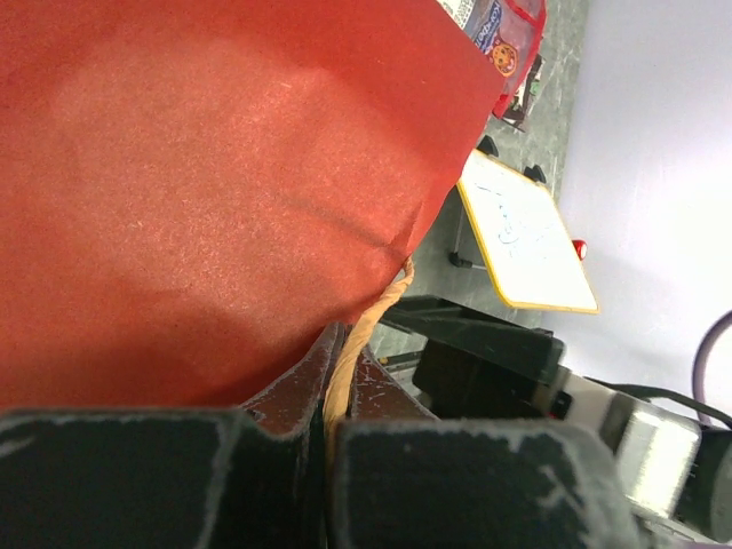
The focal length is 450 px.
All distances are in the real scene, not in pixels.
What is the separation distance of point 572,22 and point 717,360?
595 millimetres

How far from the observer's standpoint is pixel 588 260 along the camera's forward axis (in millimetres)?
825

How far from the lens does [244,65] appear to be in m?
0.147

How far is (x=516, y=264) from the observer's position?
1.611 ft

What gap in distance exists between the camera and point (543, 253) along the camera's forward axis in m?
0.572

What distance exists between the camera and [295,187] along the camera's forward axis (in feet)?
0.500

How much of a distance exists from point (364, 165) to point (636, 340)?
2.568ft

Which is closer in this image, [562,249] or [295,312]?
[295,312]

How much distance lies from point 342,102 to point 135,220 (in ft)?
0.268

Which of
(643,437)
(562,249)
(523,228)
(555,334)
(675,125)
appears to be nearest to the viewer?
(643,437)

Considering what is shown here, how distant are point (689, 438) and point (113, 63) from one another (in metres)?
0.243

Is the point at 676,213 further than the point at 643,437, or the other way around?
the point at 676,213

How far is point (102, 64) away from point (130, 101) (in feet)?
0.042

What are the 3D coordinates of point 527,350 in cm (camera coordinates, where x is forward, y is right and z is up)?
(21.9, 8.0, -3.6)

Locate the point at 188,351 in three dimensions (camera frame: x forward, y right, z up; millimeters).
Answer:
(138, -55, -23)

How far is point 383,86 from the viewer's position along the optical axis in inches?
6.72

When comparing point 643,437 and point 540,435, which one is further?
point 643,437

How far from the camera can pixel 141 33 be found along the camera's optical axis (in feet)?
0.448

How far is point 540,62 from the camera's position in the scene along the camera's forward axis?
2.058ft

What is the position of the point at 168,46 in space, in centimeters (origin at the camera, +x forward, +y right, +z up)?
(13.9, -6.2, 7.3)

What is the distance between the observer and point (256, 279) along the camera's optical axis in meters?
0.145

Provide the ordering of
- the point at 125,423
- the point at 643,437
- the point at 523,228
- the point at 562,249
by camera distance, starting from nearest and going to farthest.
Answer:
1. the point at 125,423
2. the point at 643,437
3. the point at 523,228
4. the point at 562,249

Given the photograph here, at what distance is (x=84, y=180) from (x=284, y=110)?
66 millimetres
